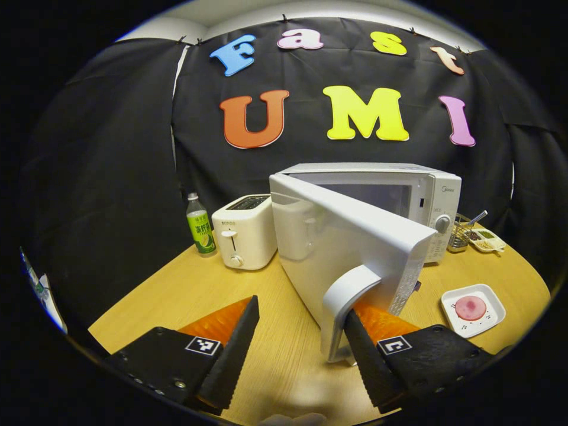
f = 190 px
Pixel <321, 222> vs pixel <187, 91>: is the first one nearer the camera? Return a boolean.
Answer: true
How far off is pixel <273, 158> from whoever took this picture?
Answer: The camera is 0.731 m from pixel <273, 158>.
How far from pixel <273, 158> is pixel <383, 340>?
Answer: 0.745 m
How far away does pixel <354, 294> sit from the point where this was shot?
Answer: It's about 0.105 m away.
